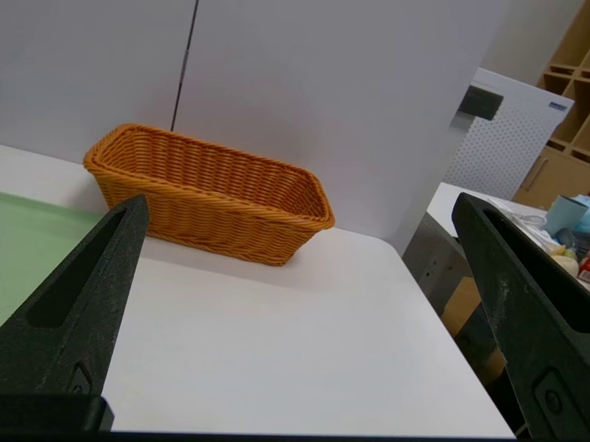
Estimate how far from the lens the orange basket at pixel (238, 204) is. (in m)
0.434m
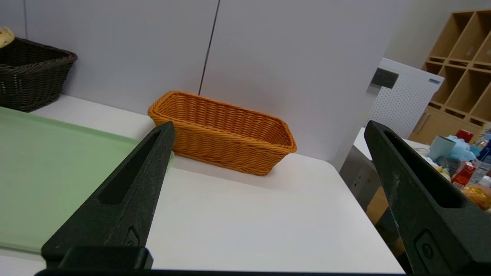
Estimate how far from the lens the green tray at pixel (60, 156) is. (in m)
0.399m
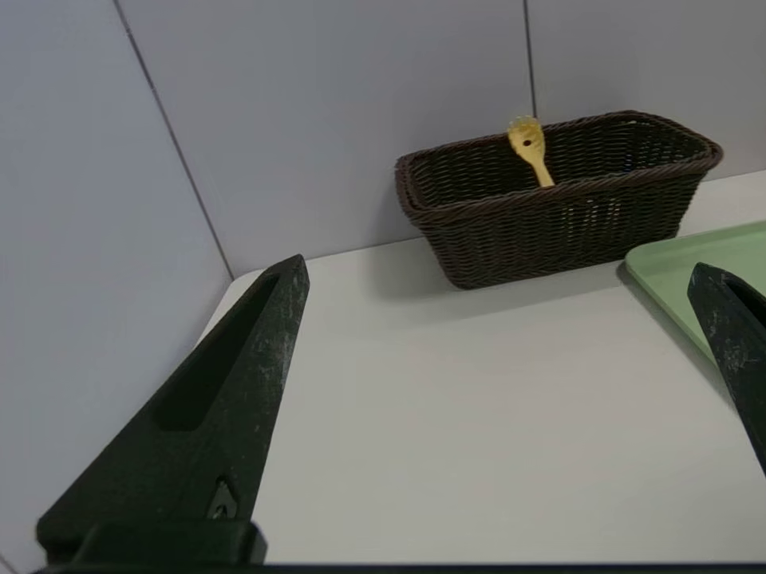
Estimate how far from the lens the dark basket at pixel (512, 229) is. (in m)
0.461m
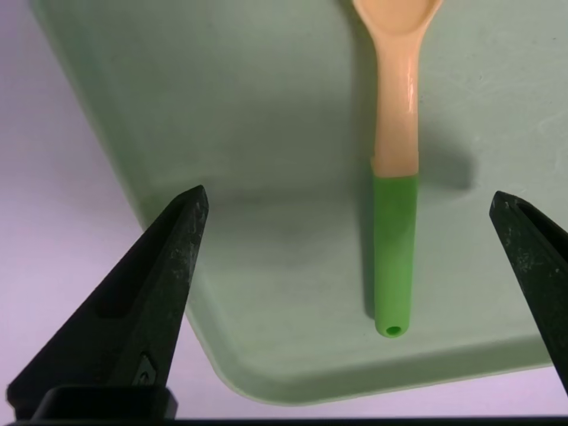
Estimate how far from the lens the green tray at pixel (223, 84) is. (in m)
0.115m
